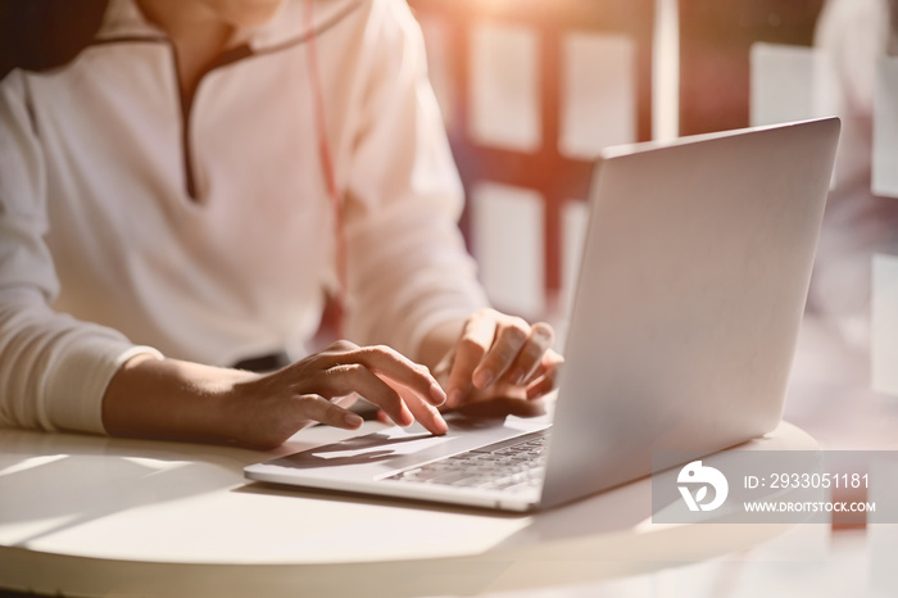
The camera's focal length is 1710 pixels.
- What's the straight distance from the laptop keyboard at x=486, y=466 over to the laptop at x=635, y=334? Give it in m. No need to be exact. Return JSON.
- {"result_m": 0.15}
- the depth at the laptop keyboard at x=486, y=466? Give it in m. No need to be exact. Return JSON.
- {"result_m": 1.13}
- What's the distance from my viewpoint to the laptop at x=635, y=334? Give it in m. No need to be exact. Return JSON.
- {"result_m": 1.04}
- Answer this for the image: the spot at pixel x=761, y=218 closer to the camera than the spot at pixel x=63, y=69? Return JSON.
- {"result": true}
